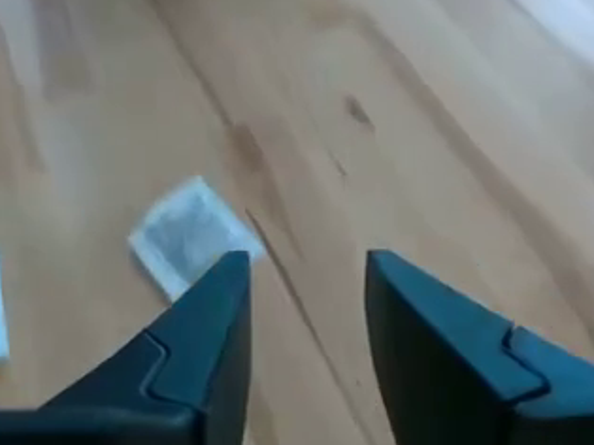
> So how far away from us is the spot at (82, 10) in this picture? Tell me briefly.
It's roughly 38.5 centimeters from the lens.
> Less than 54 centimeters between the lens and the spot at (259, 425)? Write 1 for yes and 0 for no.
1
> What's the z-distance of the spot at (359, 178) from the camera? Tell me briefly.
The camera is 33.0 centimeters from the spot at (359, 178).
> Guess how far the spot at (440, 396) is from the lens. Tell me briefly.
Roughly 7.9 centimeters.
